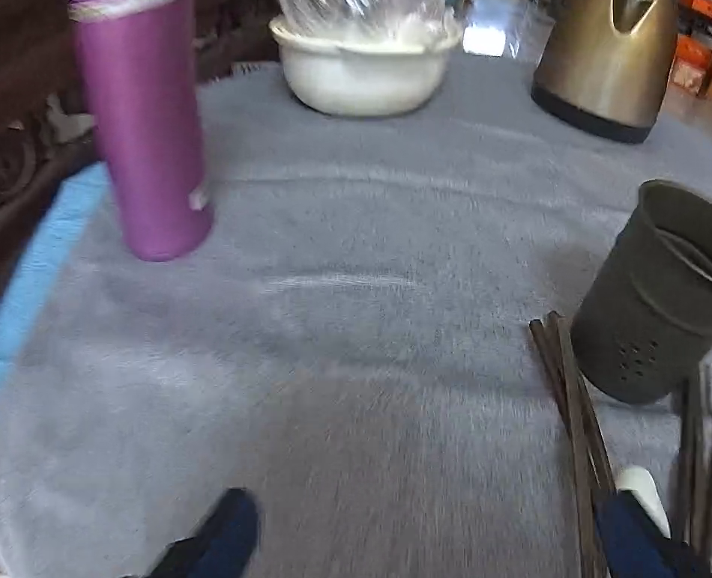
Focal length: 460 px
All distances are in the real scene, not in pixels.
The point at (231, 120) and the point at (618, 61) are 0.397 m apart.
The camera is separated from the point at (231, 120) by 0.421 m.
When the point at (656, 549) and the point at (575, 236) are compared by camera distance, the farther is the point at (575, 236).
